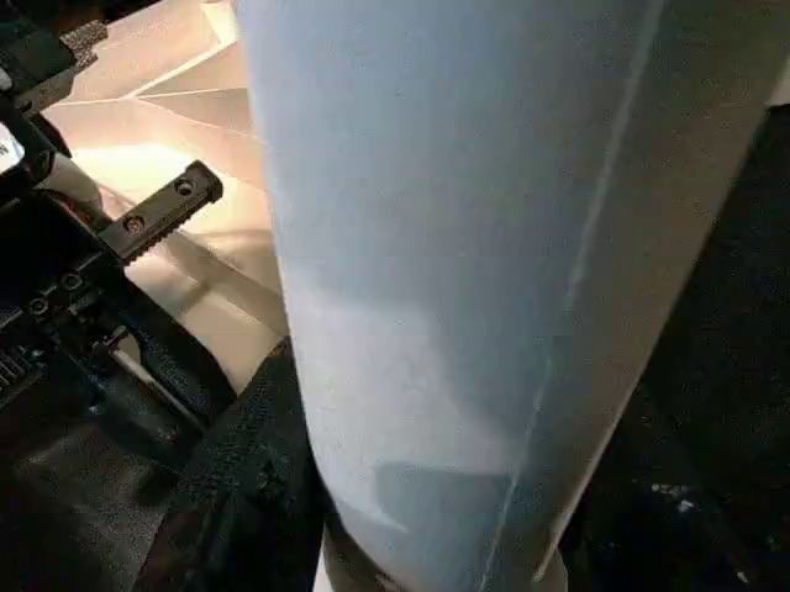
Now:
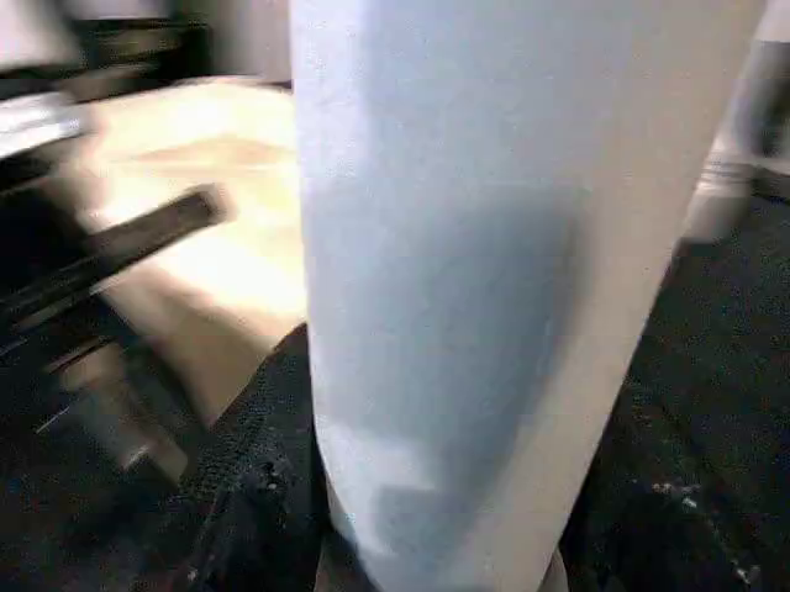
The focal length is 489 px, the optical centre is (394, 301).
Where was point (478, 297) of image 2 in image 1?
out of view
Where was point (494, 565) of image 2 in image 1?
out of view
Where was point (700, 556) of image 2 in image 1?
on the gripper
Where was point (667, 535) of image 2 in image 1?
on the gripper
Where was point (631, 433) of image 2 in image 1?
on the gripper
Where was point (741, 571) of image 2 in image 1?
on the gripper
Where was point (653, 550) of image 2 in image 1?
on the gripper
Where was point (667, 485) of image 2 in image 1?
on the gripper
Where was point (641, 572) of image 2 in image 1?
on the gripper
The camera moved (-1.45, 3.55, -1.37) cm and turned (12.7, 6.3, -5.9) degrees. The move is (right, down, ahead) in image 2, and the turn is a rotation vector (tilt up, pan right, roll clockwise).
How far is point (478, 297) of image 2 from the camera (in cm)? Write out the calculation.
Same point in image 1: out of view, so can't triangulate
Depth by eye ≈ 4.8 cm
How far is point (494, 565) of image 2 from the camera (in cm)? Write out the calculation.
Same point in image 1: out of view, so can't triangulate
Depth by eye ≈ 7.0 cm
